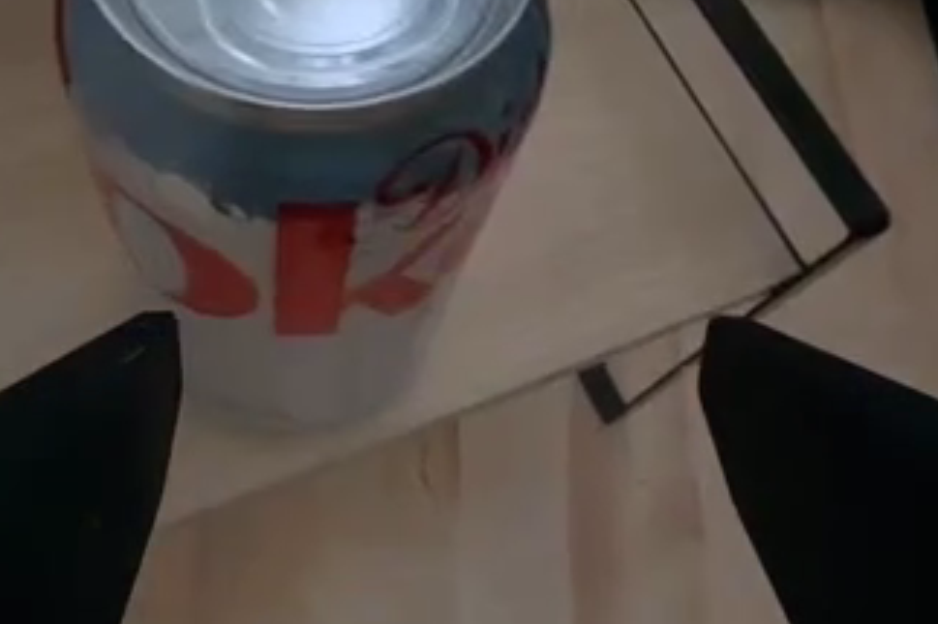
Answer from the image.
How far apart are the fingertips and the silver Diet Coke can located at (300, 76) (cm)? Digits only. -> 3.8
